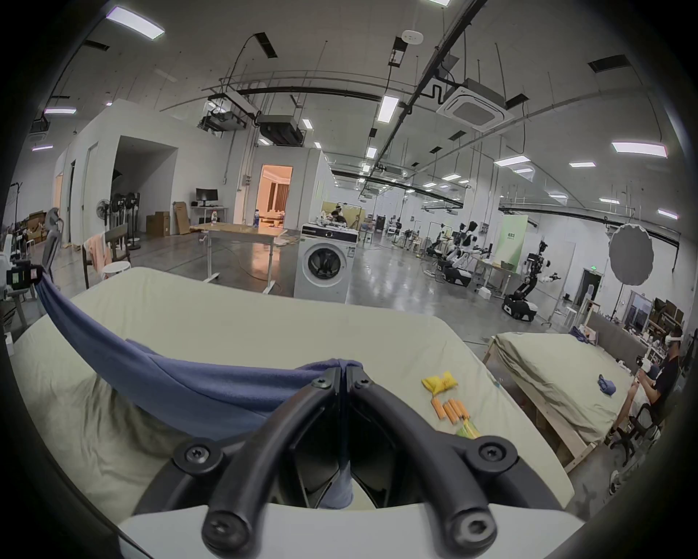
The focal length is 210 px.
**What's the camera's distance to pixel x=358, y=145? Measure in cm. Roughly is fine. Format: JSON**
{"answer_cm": 729}

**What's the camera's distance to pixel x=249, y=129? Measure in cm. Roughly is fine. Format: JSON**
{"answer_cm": 501}

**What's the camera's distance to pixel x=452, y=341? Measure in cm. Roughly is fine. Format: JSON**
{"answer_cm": 88}

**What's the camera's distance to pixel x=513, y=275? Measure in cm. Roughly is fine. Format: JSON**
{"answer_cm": 387}

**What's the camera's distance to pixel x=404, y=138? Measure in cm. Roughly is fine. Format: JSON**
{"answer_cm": 725}

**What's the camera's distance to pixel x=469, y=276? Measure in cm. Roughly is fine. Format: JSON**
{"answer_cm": 440}

